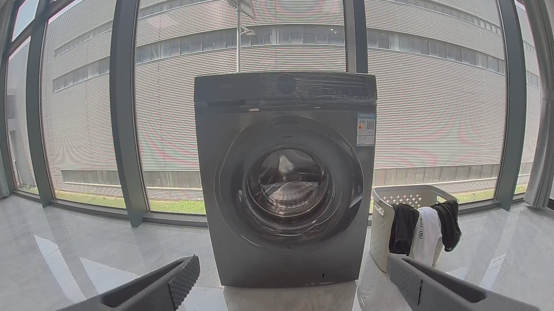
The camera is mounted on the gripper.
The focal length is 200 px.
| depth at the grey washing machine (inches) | 24.9 |
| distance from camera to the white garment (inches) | 26.6 |
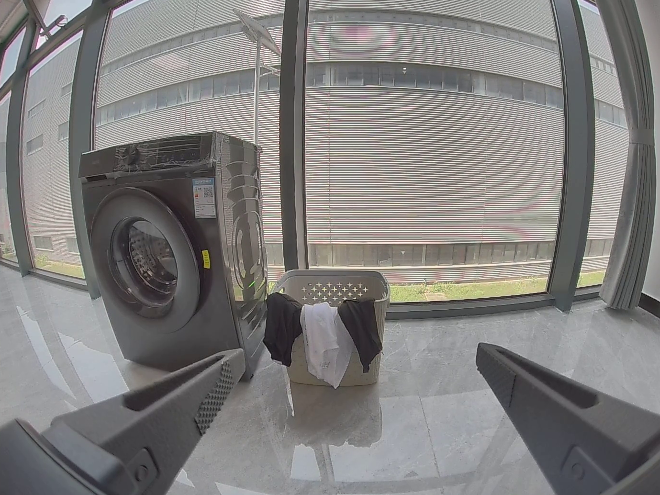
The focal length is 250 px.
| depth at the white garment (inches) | 25.9 |
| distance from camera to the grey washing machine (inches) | 24.2 |
